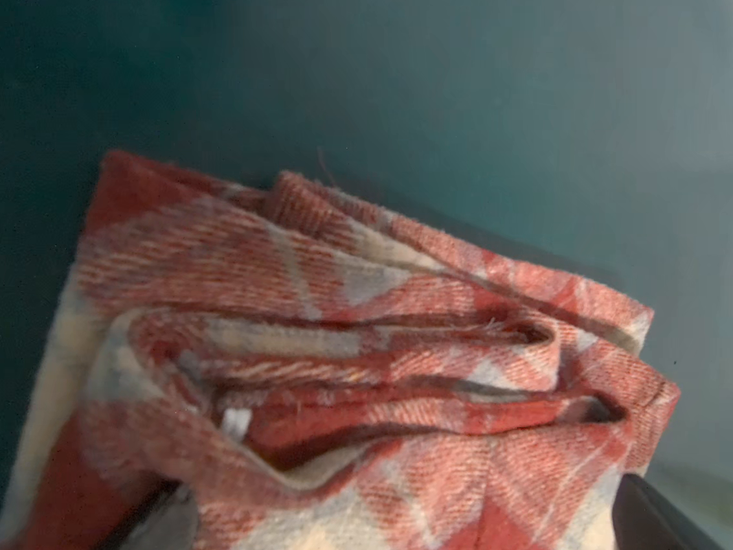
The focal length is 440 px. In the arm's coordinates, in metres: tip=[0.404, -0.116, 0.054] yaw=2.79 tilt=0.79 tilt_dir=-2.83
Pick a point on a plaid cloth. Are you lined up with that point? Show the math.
Plaid cloth: at (397, 398)
Going straight down, the gripper lands at: (343, 469)
Gap right in the picture ≈ 0.021 m
Gap up in the picture ≈ 0.013 m
Picture right, in the arm's axes = (cos(yaw), sin(yaw)) = (cos(2.79), sin(2.79)) = (-0.939, 0.344)
Picture up, in the arm's axes = (-sin(yaw), cos(yaw)) = (-0.344, -0.939)
Move = gap right × picture right + gap up × picture up = 0.021 × (-0.939, 0.344) + 0.013 × (-0.344, -0.939) = (-0.024, -0.005) m
Goal = tip + move = (0.404, -0.116) + (-0.024, -0.005) = (0.380, -0.121) m
Length of the move = √((-0.024)² + (-0.005)²) = 0.025 m
Lined up (within 0.02 m)? 0.025 ≥ 0.02, so no
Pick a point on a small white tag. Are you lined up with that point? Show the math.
Small white tag: at (237, 417)
Going straight down, the gripper lands at: (343, 469)
Gap right in the picture ≈ -0.025 m
Gap up in the picture ≈ 0.018 m
Picture right, in the arm's axes = (cos(yaw), sin(yaw)) = (cos(2.79), sin(2.79)) = (-0.939, 0.344)
Picture up, in the arm's axes = (-sin(yaw), cos(yaw)) = (-0.344, -0.939)
Move = gap right × picture right + gap up × picture up = -0.025 × (-0.939, 0.344) + 0.018 × (-0.344, -0.939) = (0.017, -0.026) m
Goal = tip + move = (0.404, -0.116) + (0.017, -0.026) = (0.421, -0.142) m
Length of the move = √(0.017² + (-0.026)²) = 0.031 m
Lined up (within 0.02 m)? 0.031 ≥ 0.02, so no
